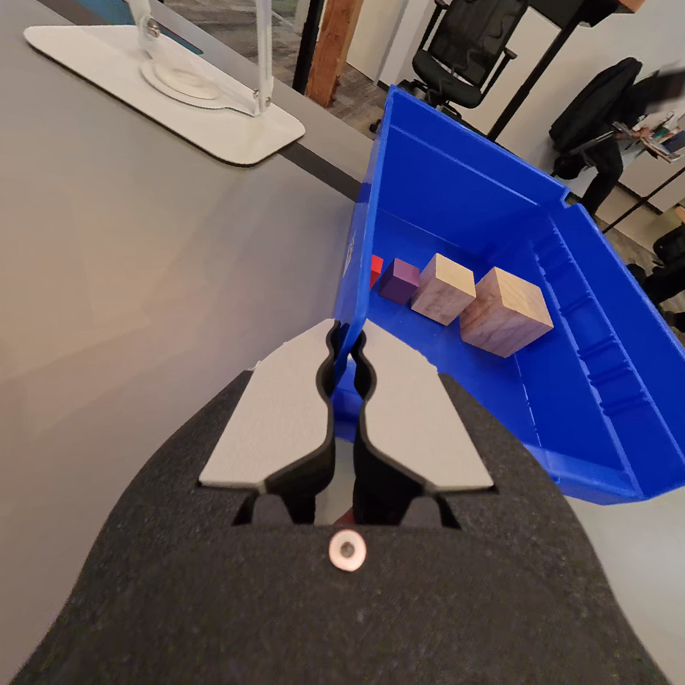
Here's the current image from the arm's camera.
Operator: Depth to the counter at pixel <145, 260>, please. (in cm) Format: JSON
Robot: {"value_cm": 19.8}
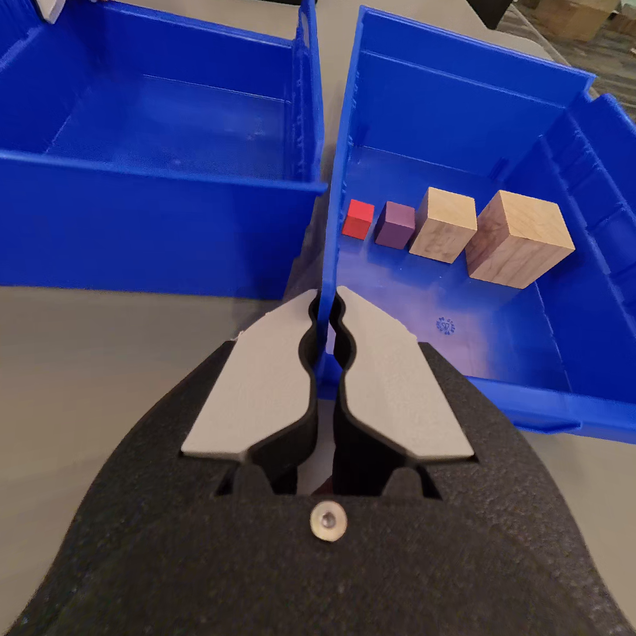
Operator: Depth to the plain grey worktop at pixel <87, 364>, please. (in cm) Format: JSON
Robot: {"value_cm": 17.1}
